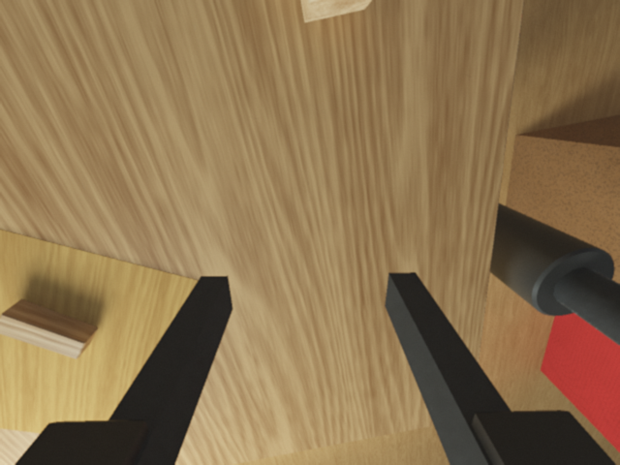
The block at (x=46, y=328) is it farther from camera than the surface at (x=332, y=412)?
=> No
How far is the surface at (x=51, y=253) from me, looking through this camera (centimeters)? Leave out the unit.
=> 25.6
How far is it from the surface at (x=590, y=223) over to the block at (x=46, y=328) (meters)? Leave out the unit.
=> 1.124
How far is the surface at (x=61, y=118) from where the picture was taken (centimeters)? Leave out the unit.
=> 21.2
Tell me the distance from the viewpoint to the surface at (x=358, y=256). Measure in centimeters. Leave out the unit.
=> 28.5
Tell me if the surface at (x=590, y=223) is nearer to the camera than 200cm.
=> Yes
